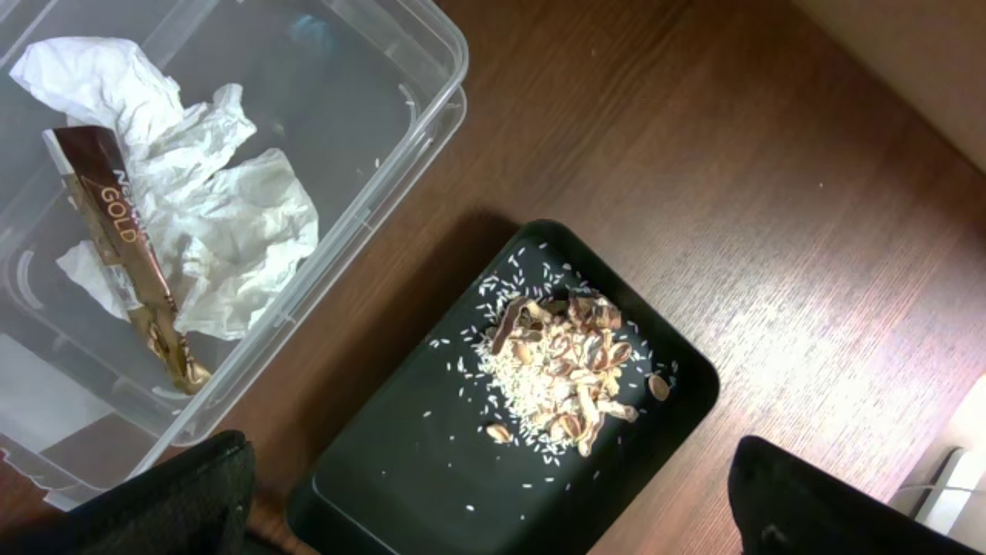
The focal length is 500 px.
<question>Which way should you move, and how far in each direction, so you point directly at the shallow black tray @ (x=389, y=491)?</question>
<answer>Left: 2.9 inches, down: 8.9 inches</answer>
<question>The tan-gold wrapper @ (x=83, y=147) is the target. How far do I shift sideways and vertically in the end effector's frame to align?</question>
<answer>Left: 8.9 inches, up: 0.9 inches</answer>
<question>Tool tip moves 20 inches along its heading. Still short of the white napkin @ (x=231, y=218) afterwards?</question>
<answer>No</answer>
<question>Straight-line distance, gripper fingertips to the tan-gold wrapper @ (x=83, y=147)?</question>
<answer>12.1 inches</answer>
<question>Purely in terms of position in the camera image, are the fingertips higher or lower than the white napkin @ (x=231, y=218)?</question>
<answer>Lower</answer>
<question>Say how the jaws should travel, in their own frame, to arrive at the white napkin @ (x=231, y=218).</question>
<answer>Left: 6.6 inches, down: 1.2 inches, forward: 9.3 inches</answer>
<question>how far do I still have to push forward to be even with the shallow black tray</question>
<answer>7.7 inches</answer>
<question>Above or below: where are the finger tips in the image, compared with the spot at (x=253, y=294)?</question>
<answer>Below</answer>
